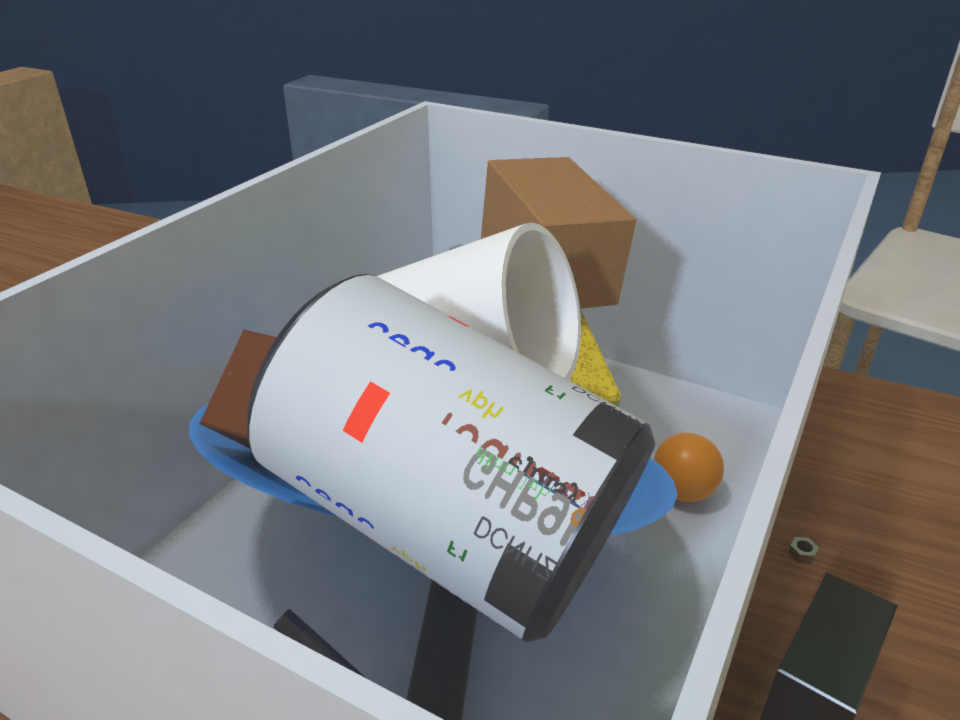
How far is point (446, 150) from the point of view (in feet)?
1.805

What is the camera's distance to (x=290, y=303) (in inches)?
18.30

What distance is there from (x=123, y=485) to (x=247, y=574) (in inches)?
3.06

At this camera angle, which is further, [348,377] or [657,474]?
[657,474]

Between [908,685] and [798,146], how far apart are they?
309.1cm

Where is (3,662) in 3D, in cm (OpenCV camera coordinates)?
(-18.2, 11.6, 29.3)

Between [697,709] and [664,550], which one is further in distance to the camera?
[664,550]

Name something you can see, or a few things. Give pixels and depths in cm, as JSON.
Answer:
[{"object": "ball", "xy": [691, 465], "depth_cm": 42.3}, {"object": "nut", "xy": [805, 546], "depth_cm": 41.8}]

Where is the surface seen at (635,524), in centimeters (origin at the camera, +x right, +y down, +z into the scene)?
(6.2, 6.5, 30.4)

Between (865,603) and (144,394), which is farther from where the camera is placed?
(144,394)

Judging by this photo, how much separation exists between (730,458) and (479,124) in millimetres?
278

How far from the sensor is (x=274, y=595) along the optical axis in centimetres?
39.0

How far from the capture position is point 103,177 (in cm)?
283.7

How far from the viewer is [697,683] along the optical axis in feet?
0.542

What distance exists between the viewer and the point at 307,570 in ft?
1.325

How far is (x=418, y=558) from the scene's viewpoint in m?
0.219

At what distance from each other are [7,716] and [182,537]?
113mm

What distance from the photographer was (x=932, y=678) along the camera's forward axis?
0.355m
